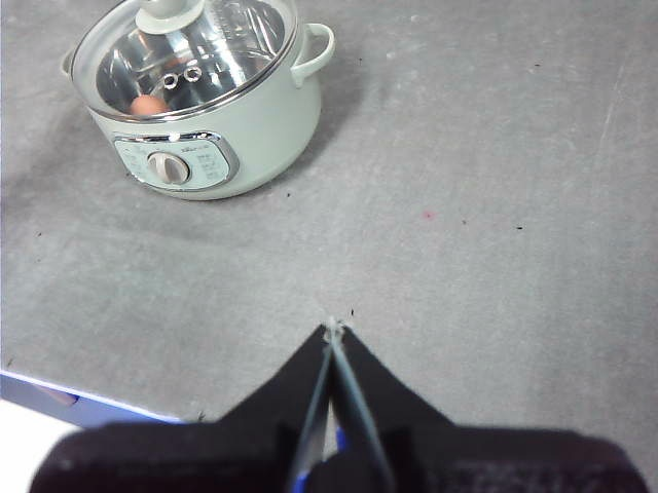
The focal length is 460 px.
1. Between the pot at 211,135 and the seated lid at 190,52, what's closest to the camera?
The pot
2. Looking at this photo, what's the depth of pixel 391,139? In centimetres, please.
Around 54 centimetres
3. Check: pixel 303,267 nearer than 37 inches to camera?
Yep
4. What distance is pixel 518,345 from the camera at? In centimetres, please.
Around 40 centimetres
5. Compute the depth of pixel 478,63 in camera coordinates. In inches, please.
Around 23 inches
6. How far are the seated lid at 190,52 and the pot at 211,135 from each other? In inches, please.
Around 7 inches
